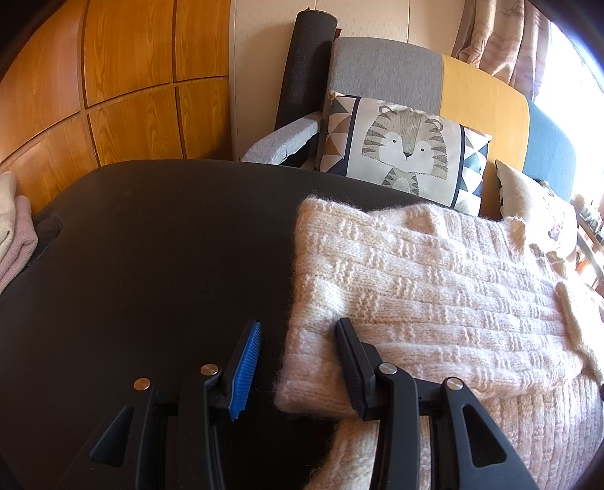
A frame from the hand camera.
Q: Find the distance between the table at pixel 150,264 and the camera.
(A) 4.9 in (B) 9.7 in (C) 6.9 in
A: C
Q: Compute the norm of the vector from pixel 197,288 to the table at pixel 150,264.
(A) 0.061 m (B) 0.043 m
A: A
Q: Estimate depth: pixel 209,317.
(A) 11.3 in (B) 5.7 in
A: B
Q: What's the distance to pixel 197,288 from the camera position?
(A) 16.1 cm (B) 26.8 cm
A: A
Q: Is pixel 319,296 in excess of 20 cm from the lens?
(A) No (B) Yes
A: A
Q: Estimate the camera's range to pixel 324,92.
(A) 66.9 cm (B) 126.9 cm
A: A
